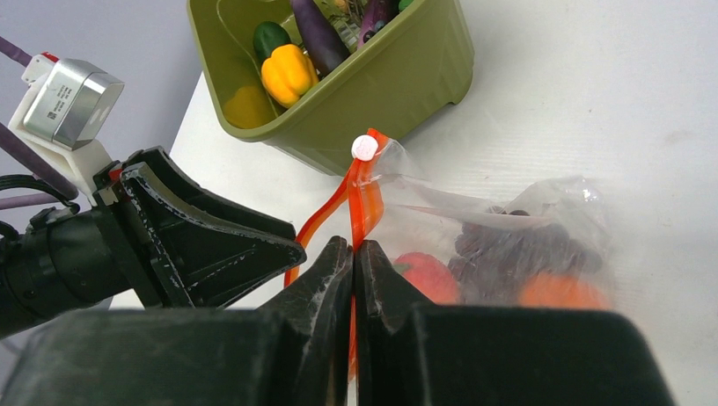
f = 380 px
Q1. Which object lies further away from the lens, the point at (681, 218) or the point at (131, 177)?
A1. point at (681, 218)

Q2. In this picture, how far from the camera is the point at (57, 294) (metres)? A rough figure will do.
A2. 0.21

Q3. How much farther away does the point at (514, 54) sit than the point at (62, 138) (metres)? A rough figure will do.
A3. 0.24

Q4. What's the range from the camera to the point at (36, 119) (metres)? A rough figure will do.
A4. 0.19

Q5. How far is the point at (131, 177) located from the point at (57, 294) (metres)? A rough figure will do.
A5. 0.08

